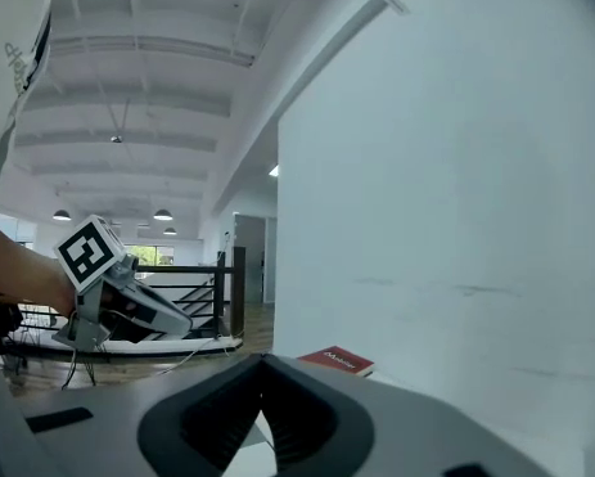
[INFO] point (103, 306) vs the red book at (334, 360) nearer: point (103, 306)
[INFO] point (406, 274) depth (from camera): 504 mm
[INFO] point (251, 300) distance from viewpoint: 4540 mm
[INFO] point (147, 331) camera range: 191 mm
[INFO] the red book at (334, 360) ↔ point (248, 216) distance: 4402 mm
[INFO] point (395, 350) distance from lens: 483 mm
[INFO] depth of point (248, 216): 4635 mm
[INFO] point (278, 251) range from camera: 1139 mm
